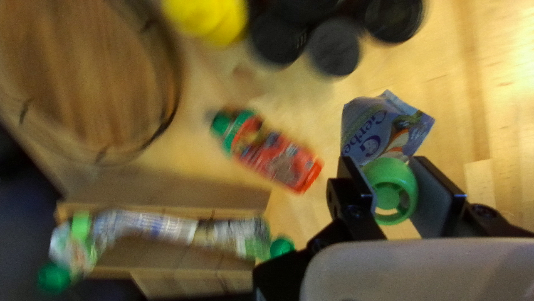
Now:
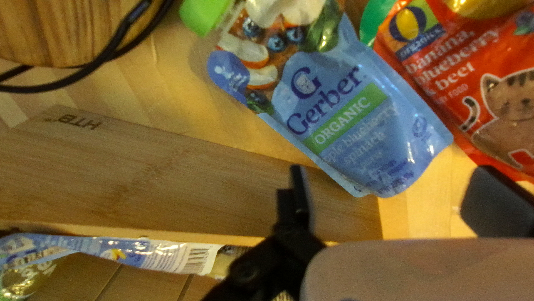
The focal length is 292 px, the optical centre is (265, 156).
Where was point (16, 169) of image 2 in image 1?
[106, 187]
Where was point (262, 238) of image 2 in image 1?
[212, 209]
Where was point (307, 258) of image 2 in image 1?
on the gripper
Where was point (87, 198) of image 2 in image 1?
[137, 197]
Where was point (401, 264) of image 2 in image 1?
on the gripper
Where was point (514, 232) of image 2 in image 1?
on the gripper
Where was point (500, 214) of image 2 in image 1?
on the gripper
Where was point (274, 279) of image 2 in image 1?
on the gripper
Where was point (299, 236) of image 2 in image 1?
on the gripper
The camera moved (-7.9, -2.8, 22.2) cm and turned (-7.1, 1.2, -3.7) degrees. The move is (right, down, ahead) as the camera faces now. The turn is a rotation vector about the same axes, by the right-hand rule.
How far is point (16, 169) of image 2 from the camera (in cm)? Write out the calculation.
Match in image 1: (106, 187)
Lens distortion: small
Corrected for the turn = (106, 187) rotated by (7.1, -1.2, 3.7) degrees = (98, 140)
Shift in x = 98 − 16 = 82 px
Pixels from centre = 98 − 265 = -167 px
Depth = (focal length × move right − pixels from centre × move ahead) / shift = (292 × (-7.9) − (-167) × 22.2) / 82 = (-2306.8 − (-3707.4)) / 82 = 1400.6 / 82 = 17.1 cm
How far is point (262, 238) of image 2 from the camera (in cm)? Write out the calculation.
Match in image 1: (212, 209)
Lens distortion: small
Corrected for the turn = (212, 209) rotated by (7.1, -1.2, 3.7) degrees = (204, 169)
Shift in y = 169 − 238 = -69 px
Pixels from centre = 169 − 156 = 13 px
Depth = (focal length × move down − pixels from centre × move ahead) / shift = (292 × (-2.8) − 13 × 22.2) / (-69) = (-817.6 − 288.6) / (-69) = -1106.2 / (-69) = 16.0 cm
